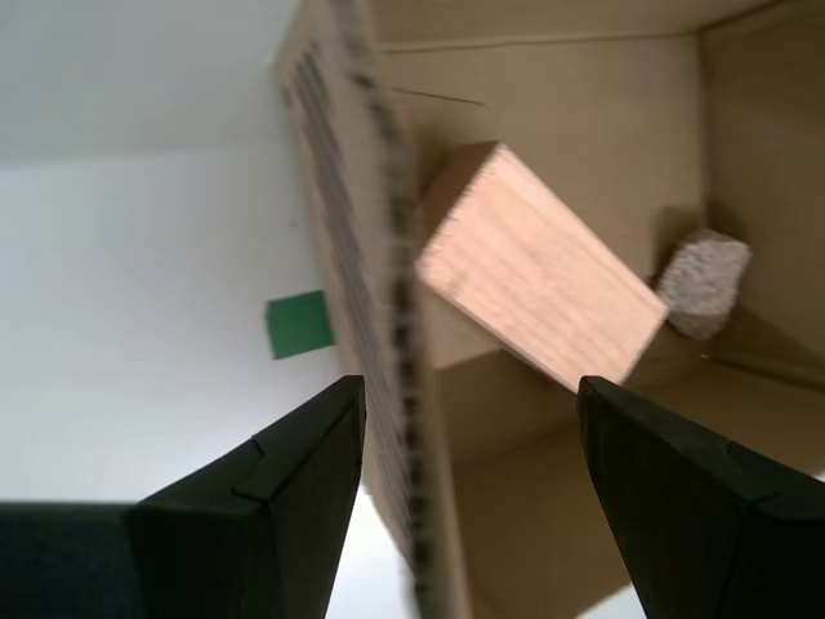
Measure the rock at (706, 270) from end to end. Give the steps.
Real size ≈ 6.1 cm
Edges: (679, 330), (723, 235)
Apparent size = √((723 - 679)² + (330 - 235)²) = 105 px
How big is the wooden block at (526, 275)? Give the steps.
Real size ≈ 13.3 cm
Edges: (434, 183), (625, 375)
Apparent size = √((625 - 434)² + (375 - 183)²) = 271 px
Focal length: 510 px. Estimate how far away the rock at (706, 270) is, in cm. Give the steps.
Depth = focal length × real size / apparent size = 510 × 6.1 / 105 = 29.6 cm
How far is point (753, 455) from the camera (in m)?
0.071
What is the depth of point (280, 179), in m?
0.219
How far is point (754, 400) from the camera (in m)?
0.286
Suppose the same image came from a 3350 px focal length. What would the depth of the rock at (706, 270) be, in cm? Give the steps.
Depth = focal length × real size / apparent size = 3350 × 6.1 / 105 = 194.6 cm
